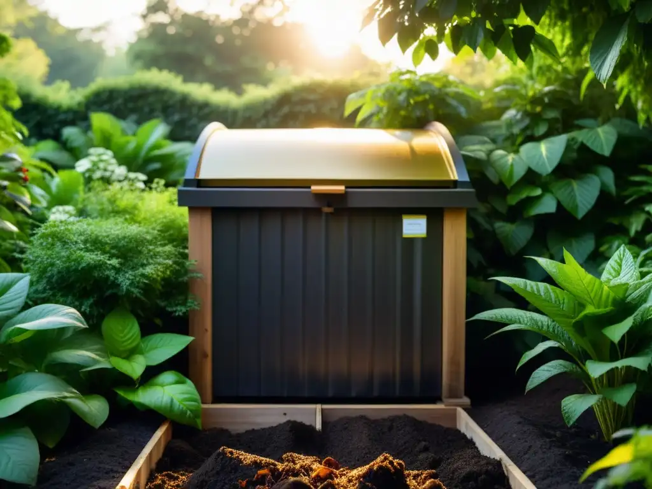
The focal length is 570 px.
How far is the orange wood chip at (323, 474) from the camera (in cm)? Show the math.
Opposite edges: (311, 474), (333, 473)
Real span ≈ 8.0 cm
Span in pixels = √((333 − 311)² + (474 − 473)²) = 22 px
Distance from the camera = focal length × real span / span in pixels = 570 × 8.0 / 22 = 207.3 cm
